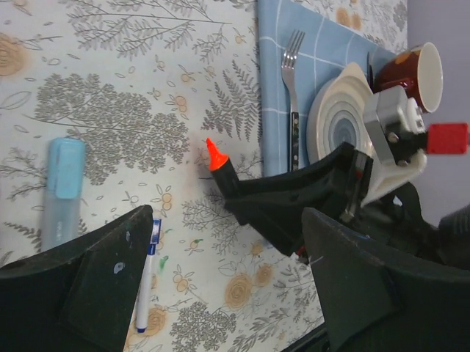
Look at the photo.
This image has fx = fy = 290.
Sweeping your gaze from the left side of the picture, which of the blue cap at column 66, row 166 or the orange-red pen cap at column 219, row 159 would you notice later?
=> the orange-red pen cap
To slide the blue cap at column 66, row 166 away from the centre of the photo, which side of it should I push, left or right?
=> right
